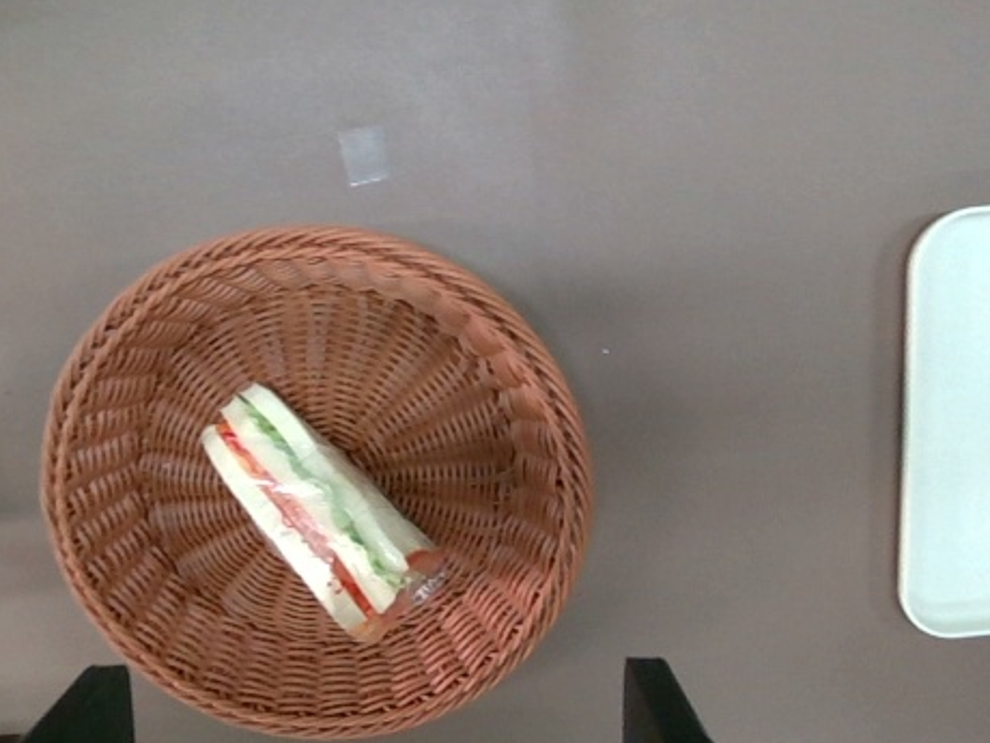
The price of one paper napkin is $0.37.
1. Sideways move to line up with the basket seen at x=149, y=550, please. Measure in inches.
6.2 inches to the left
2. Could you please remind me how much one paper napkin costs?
One paper napkin costs $0.37.
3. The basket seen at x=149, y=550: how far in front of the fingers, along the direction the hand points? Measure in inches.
~12.8 inches
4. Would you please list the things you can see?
A wicker basket, a wrapped sandwich, a pale tray, a small clear piece of tape or plastic, and dark gripper fingers
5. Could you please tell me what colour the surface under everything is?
Greyish brown
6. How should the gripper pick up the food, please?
Gently, without squashing it
